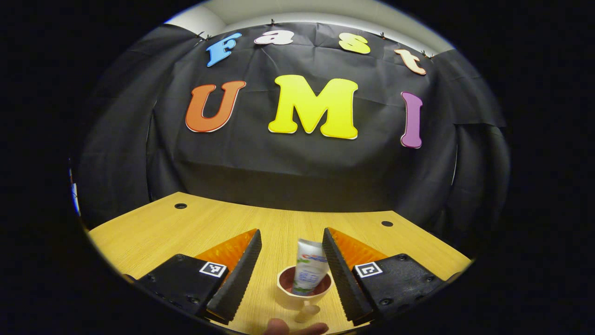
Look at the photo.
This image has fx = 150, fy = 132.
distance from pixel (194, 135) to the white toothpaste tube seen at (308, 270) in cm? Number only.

67.8

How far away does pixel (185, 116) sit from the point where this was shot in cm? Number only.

51.1

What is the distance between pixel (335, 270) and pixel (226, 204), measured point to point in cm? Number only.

55.3

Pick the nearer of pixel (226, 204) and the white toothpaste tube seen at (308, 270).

white toothpaste tube seen at (308, 270)

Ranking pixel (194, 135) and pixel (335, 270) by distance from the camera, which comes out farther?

pixel (194, 135)

